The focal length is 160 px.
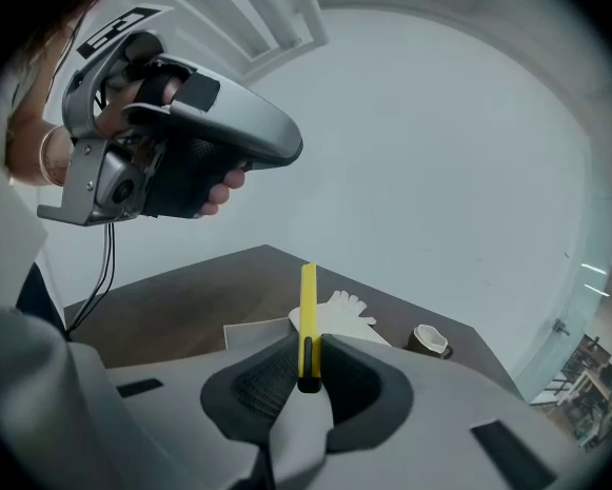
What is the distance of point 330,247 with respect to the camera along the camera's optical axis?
762mm

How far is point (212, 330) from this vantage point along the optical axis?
0.263m

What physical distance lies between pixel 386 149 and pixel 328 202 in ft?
1.193

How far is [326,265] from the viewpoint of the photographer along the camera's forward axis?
0.781 meters

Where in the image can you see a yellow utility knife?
(308, 318)

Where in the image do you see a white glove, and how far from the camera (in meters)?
(339, 308), 0.329 meters

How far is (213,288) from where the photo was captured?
1.265 ft

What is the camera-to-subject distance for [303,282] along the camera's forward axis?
0.432 feet

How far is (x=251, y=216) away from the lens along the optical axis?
89.0cm

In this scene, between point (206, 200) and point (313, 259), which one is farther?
point (313, 259)

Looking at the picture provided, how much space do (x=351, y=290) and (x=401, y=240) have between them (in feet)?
1.041

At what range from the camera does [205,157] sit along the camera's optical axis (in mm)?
86

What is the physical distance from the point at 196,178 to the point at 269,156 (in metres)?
0.051

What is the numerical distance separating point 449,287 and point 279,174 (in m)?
1.014

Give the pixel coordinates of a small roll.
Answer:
(429, 339)

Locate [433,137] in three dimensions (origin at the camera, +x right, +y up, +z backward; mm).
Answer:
(571, 493, -530)

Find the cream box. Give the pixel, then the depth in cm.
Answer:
(251, 334), 25.1 cm

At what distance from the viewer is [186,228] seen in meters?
0.704

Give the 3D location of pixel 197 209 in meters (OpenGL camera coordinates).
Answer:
(-0.083, 0.028, -0.108)

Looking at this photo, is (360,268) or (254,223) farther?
(254,223)

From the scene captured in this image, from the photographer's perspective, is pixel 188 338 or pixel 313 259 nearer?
pixel 188 338
